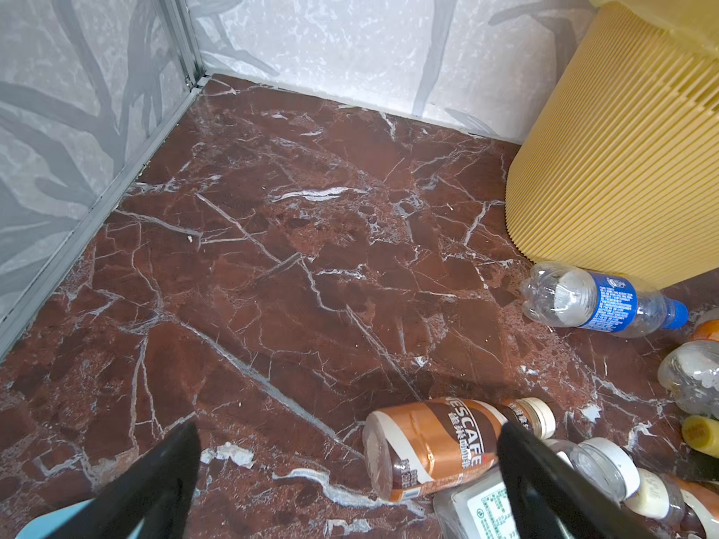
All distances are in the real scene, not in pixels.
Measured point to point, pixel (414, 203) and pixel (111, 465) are 391 millimetres apart.
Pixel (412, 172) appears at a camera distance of 430 millimetres.
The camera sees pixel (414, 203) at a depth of 404 millimetres.
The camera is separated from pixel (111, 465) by 234 millimetres.
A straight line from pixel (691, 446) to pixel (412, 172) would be 394 millimetres long.
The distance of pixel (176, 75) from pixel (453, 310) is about 556 millimetres.
